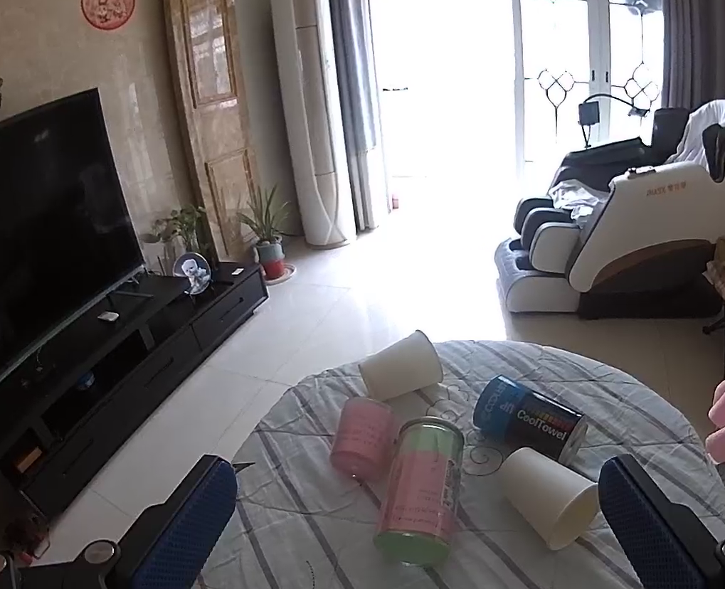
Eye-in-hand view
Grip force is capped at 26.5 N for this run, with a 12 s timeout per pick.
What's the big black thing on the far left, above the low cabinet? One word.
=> TV
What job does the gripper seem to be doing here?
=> Picking up or sorting tabletop items
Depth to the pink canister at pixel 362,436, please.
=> Approx. 0.418 metres.
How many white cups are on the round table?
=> Two
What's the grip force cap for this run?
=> 26.5 N
